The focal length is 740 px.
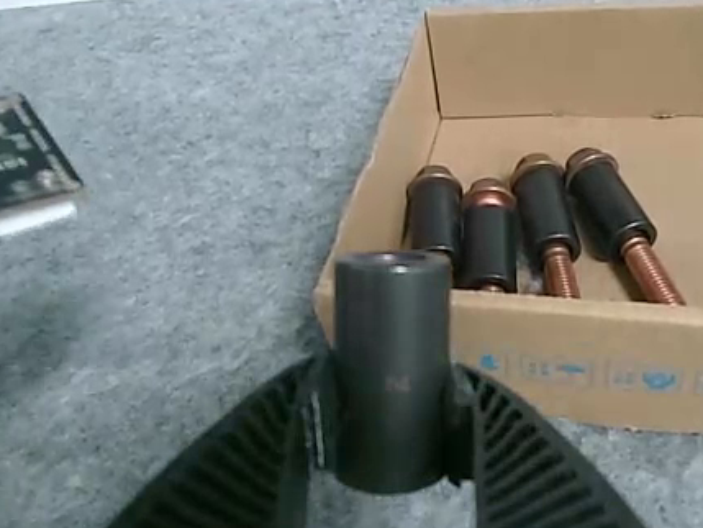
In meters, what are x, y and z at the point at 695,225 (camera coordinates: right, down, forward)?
(0.121, -0.013, 0.249)

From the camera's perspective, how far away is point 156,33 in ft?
1.409

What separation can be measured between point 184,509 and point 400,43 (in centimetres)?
32.0

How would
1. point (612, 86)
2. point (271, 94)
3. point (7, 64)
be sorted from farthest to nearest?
point (7, 64) → point (271, 94) → point (612, 86)

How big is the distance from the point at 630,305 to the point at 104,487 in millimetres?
161

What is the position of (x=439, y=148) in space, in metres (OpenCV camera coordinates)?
(0.037, -0.049, 0.307)

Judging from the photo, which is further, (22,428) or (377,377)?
(22,428)

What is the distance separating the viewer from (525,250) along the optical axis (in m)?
0.254

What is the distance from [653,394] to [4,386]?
21.1cm

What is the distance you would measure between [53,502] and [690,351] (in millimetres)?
184

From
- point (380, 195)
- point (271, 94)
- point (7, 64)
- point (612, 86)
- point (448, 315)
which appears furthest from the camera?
point (7, 64)

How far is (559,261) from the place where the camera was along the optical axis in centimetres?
23.5

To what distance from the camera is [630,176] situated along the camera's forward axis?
10.72 inches

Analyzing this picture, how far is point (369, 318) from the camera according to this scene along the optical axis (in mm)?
118

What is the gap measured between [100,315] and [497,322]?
6.32 inches

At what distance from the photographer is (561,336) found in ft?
0.591

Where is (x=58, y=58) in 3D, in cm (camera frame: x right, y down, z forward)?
(-16.3, -11.5, 43.0)

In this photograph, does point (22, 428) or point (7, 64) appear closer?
point (22, 428)

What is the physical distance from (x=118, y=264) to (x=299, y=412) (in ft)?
0.673

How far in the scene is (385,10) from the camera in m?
0.399

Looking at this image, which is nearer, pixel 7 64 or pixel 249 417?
pixel 249 417

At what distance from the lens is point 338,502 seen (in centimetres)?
20.9

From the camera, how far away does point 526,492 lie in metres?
0.094
